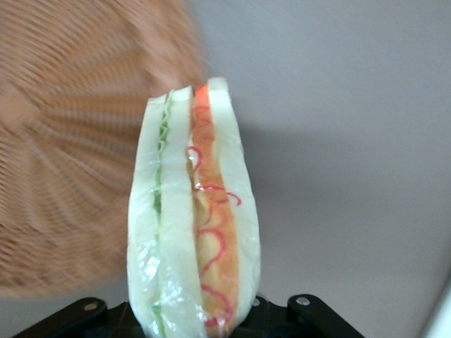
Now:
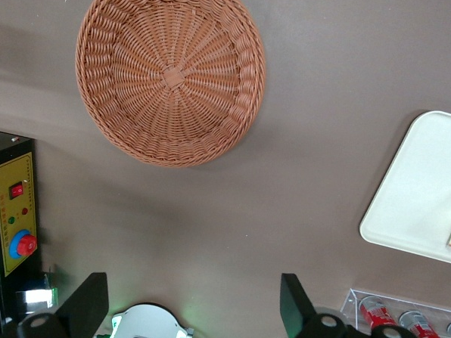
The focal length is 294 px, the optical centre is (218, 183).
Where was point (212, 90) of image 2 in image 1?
[100, 128]
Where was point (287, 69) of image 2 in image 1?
[251, 72]
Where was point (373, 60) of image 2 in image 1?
[429, 38]
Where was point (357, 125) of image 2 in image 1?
[402, 171]
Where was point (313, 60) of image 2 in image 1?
[304, 47]
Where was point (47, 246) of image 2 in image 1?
out of view
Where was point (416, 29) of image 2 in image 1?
out of view
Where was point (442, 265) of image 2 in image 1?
out of view
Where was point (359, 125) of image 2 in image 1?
[405, 169]
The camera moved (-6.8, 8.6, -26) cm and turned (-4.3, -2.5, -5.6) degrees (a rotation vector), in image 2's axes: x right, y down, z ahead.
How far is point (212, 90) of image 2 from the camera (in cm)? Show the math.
In image 1: (100, 128)
Lens distortion: small
Without the rotation = (100, 128) rotated by (4.3, 2.5, 5.6) degrees = (120, 95)
Shift in x = 120 - 212 = -92 px
Pixels from centre = 120 - 218 = -98 px
Depth = (focal length * move right - pixels from centre * move ahead) / shift = (294 * (-6.8) - (-98) * (-26)) / (-92) = (-1999.2 - 2548) / (-92) = -4547.2 / (-92) = 49.4 cm
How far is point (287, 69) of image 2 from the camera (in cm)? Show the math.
In image 1: (251, 72)
Lens distortion: small
Without the rotation = (251, 72) rotated by (4.3, 2.5, 5.6) degrees = (278, 50)
Shift in y = 50 - 69 = -19 px
Pixels from centre = 50 - 183 = -133 px
Depth = (focal length * move down - pixels from centre * move ahead) / shift = (294 * 8.6 - (-133) * (-26)) / (-19) = (2528.4 - 3458) / (-19) = -929.6 / (-19) = 48.9 cm
